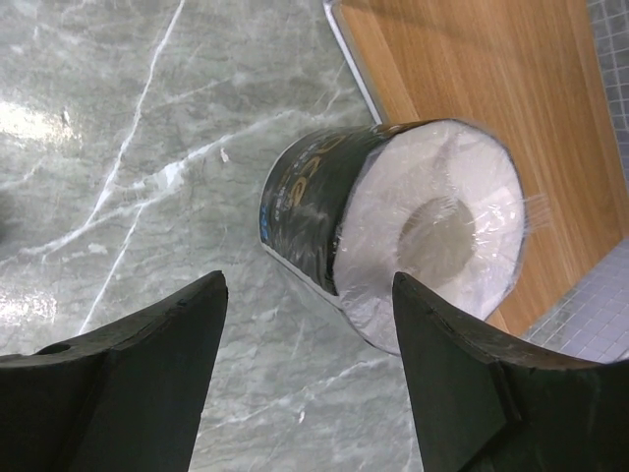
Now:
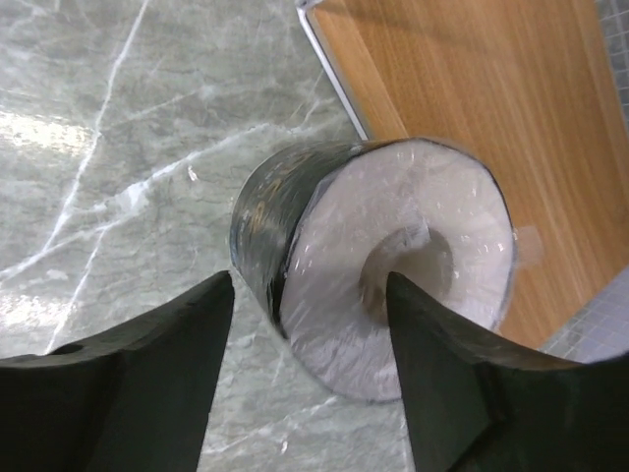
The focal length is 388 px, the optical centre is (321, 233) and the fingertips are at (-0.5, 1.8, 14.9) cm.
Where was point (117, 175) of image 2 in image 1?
[155, 155]
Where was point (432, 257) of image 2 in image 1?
[459, 225]
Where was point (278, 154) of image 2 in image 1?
[306, 138]
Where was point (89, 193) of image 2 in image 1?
[130, 171]
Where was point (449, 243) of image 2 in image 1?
[473, 213]
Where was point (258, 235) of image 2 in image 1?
[302, 207]
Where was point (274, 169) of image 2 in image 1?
[308, 150]
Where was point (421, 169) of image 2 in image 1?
[453, 146]
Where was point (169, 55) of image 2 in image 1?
[206, 43]
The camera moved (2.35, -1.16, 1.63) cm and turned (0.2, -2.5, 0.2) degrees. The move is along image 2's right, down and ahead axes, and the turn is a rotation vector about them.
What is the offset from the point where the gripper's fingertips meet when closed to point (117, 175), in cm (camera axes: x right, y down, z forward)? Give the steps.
Same point in image 1: (155, 155)
Lens distortion: small
With the camera's turn undone = (155, 155) rotated by (-0.2, 2.5, -0.2) degrees = (175, 158)
Disparity in x = 175 − 117 = 58 px
Pixels from centre = 175 − 321 = -146 px
Depth = (focal length × move right − pixels from centre × move ahead) / disparity = (388 × 2.35 − (-146) × 1.63) / 58 = (911.8 − (-237.98)) / 58 = 1149.78 / 58 = 19.8 cm
Right of the camera = (x − centre x) × depth / focal length = (117 − 321) × 19.8 / 388 = -10.4 cm
Down from the camera = (y − centre y) × depth / focal length = (175 − 233) × 19.8 / 388 = -3.0 cm
From the fingertips = (right, down, depth) − fingertips = (-10.4, -3.0, 19.8) − (-0.5, 1.8, 14.9) = (-9.9, -4.8, 4.9) cm
Would the fingertips close on that exact spot? no
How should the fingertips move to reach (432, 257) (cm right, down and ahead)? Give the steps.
Same point in image 1: (459, 225)
Lens distortion: small
With the camera's turn undone = (459, 225) rotated by (-0.2, 2.5, -0.2) degrees = (478, 226)
Disparity in x = 478 − 432 = 46 px
Pixels from centre = 478 − 321 = 157 px
Depth = (focal length × move right − pixels from centre × move ahead) / disparity = (388 × 2.35 − 157 × 1.63) / 46 = (911.8 − 255.91) / 46 = 655.89 / 46 = 14.3 cm
Right of the camera = (x − centre x) × depth / focal length = (432 − 321) × 14.3 / 388 = 4.1 cm
Down from the camera = (y − centre y) × depth / focal length = (257 − 233) × 14.3 / 388 = 0.9 cm
From the fingertips = (right, down, depth) − fingertips = (4.1, 0.9, 14.3) − (-0.5, 1.8, 14.9) = (4.6, -0.9, -0.6) cm
Would the fingertips close on that exact spot? maybe
